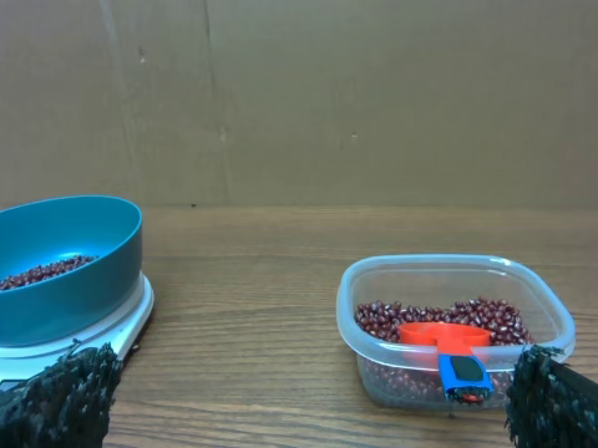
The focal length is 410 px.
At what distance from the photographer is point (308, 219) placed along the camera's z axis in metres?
0.592

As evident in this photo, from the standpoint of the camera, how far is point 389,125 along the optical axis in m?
0.567

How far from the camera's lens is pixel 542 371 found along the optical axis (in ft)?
0.267

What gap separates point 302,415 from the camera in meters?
0.296

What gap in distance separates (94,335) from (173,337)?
0.066 metres

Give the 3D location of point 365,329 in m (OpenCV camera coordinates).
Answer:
(0.054, 0.084, 0.322)

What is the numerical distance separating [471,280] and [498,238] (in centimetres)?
21.0

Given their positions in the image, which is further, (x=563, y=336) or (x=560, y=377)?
(x=563, y=336)

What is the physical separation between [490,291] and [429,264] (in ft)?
0.189

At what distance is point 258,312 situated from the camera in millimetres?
406

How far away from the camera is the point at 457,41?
1.669 feet

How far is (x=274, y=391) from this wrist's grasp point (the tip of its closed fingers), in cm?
24.4

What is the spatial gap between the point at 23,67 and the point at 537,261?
73.7 cm

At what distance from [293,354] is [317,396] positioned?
0.164ft

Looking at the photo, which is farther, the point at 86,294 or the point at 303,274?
the point at 303,274

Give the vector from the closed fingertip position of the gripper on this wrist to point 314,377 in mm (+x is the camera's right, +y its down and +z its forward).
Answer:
(9, 90, 233)

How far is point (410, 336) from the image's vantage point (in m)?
0.289

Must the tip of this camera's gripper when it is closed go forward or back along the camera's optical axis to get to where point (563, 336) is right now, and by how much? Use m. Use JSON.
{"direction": "forward", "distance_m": 0.156}

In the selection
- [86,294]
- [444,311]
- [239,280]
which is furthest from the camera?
[239,280]

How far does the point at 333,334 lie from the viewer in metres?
0.372

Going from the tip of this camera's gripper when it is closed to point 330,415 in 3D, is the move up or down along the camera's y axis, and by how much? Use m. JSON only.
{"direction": "down", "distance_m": 0.105}

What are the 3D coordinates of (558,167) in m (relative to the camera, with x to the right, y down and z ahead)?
(0.377, -0.082, 0.566)

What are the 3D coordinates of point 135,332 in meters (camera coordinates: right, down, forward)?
(-0.144, 0.096, 0.364)

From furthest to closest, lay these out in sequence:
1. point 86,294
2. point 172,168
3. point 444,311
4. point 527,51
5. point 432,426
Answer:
point 172,168 → point 527,51 → point 444,311 → point 86,294 → point 432,426

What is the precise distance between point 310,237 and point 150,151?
28.6 centimetres

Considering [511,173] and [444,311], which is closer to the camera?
[444,311]

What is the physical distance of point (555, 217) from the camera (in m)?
0.563
